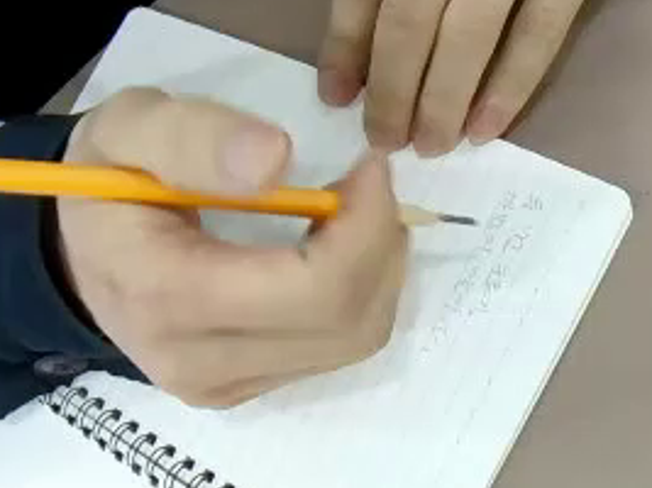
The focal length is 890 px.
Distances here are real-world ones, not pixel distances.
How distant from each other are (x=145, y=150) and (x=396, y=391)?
0.341 ft

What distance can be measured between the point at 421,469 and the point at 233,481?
6.2 centimetres

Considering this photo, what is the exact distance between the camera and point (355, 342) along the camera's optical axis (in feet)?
0.769

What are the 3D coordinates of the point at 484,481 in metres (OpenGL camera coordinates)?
(0.044, -0.067, -0.241)

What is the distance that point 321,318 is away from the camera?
0.717 ft

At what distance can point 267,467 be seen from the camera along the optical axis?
26.8cm

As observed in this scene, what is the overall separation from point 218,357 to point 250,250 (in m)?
0.031

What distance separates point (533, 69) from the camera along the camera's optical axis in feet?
0.844

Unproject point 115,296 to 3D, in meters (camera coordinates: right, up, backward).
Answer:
(-0.055, -0.013, -0.229)

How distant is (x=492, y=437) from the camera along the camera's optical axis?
244 mm

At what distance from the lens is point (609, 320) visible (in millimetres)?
242

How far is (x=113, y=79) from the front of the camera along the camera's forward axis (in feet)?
1.104

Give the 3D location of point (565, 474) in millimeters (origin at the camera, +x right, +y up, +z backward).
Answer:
(66, -64, -234)

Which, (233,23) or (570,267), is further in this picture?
(233,23)

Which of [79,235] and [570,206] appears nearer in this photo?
[79,235]

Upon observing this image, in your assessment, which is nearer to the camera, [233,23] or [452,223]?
[452,223]

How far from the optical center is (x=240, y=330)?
0.224 m

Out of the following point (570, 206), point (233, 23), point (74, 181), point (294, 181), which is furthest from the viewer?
point (233, 23)

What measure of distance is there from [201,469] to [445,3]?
16.2cm

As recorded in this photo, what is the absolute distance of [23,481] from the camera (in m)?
0.304

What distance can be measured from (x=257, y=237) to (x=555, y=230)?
0.096m

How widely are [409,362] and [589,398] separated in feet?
0.179

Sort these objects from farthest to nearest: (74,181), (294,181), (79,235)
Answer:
(294,181) → (79,235) → (74,181)
